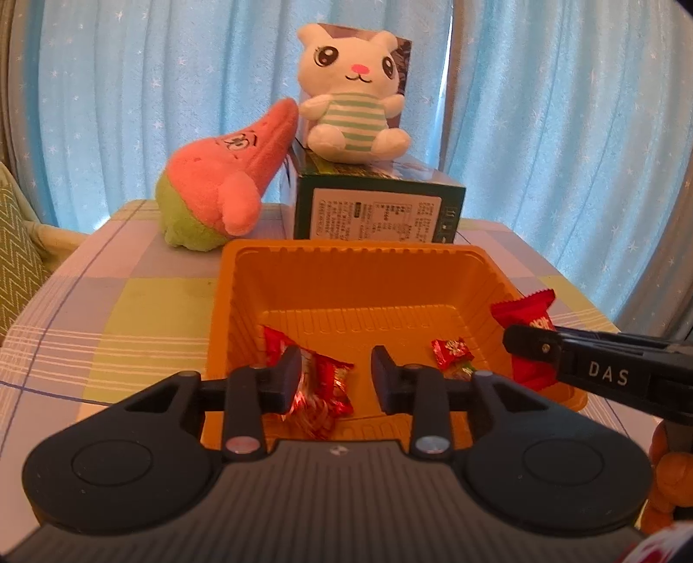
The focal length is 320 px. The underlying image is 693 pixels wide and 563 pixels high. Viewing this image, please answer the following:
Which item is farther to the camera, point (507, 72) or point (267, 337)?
point (507, 72)

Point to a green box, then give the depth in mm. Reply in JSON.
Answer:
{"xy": [377, 208], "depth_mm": 348}

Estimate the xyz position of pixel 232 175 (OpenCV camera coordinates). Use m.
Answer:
(-0.127, -0.118, 0.364)

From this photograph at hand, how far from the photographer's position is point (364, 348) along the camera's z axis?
28.8 centimetres

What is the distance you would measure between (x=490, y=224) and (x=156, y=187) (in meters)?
0.620

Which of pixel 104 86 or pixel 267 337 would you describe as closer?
pixel 267 337

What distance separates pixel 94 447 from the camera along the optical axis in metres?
0.047

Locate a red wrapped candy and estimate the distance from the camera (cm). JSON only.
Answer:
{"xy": [322, 389], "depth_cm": 22.4}

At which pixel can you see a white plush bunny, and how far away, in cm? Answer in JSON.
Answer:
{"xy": [351, 100], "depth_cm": 31.3}

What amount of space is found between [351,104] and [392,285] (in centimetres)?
19.7

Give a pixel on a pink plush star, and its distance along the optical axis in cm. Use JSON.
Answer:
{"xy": [221, 181], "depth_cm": 35.5}

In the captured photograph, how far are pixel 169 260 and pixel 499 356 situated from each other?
0.390 m

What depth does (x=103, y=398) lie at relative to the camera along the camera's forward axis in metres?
0.196

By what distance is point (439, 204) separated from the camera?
362mm

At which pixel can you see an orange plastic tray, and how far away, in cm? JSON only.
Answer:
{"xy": [346, 249], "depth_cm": 29.8}

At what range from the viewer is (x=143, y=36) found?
50.6cm

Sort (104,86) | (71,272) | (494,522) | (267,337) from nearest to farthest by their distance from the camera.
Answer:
(494,522)
(267,337)
(71,272)
(104,86)

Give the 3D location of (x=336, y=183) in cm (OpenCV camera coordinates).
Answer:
(-0.2, -9.3, 32.5)

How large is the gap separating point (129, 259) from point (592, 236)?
1039 millimetres

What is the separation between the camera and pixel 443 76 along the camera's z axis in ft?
1.655

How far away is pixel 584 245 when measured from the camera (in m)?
0.716

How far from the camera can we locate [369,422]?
22.4 cm

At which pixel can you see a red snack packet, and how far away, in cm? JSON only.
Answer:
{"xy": [526, 311], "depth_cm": 17.9}
